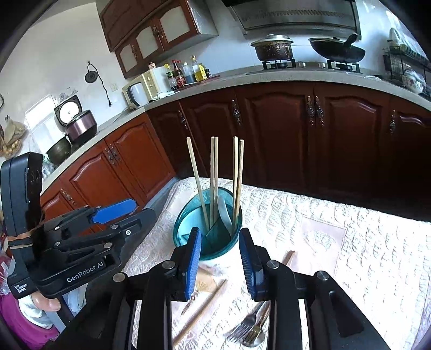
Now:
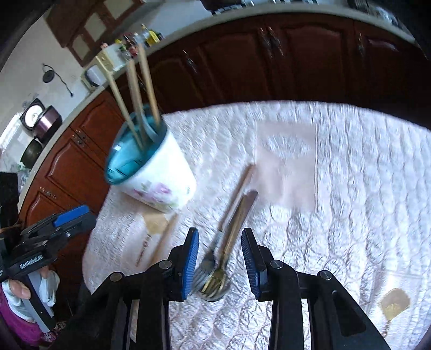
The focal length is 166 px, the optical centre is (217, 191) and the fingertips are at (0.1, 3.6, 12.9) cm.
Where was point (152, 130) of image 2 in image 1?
[229, 218]
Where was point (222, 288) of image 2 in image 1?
[258, 338]
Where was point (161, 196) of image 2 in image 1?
[214, 262]
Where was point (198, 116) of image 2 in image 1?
[254, 196]
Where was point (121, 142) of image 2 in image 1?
[189, 209]
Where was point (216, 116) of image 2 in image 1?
[271, 201]
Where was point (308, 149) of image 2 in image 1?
[335, 246]
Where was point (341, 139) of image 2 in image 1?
[361, 241]
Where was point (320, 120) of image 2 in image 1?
[350, 224]
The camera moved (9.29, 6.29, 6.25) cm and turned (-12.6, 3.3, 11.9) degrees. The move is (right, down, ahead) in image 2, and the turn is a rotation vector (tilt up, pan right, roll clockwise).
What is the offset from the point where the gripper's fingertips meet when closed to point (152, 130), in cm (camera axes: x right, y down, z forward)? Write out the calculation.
Match in image 1: (229, 218)
Lens distortion: too large to triangulate
Depth ~ 20.3 cm
Right of the camera ~ -8.7 cm
Down from the camera ~ -8.3 cm
Offset = (right, down, depth) - fingertips = (-8.7, -8.3, 20.3) - (0.1, 3.6, 12.9) = (-8.8, -11.9, 7.4) cm
Between the fingers? no
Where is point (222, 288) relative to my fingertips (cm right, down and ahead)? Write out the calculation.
Match in image 1: (258, 338)
Lens distortion: too large to triangulate
Depth ~ 17.7 cm
Right of the camera ~ 0.6 cm
Down from the camera ~ 11.7 cm
Offset = (right, down, depth) - fingertips = (0.6, 11.7, 17.7) - (0.1, 3.6, 12.9) = (0.5, 8.1, 4.8) cm
Between the fingers? no
